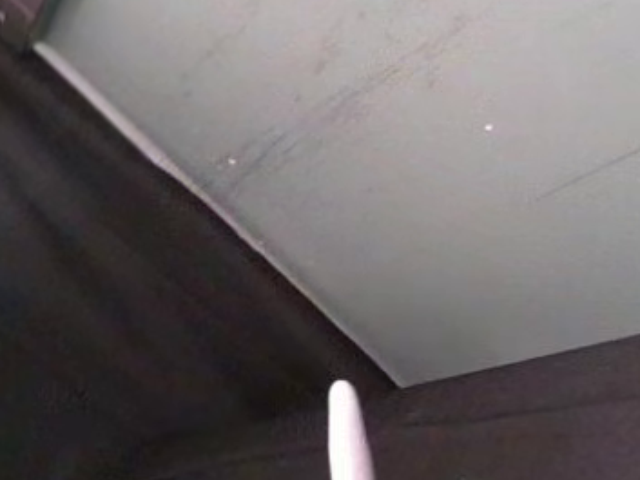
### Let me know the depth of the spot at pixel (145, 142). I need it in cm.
98.0 cm

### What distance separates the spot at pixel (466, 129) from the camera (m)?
0.731 m

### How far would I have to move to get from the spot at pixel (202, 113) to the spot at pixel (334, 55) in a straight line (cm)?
22.7 cm

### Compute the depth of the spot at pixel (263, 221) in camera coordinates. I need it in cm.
98.8 cm

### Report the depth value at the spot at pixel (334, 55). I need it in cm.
74.2 cm

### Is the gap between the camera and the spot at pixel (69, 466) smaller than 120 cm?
yes

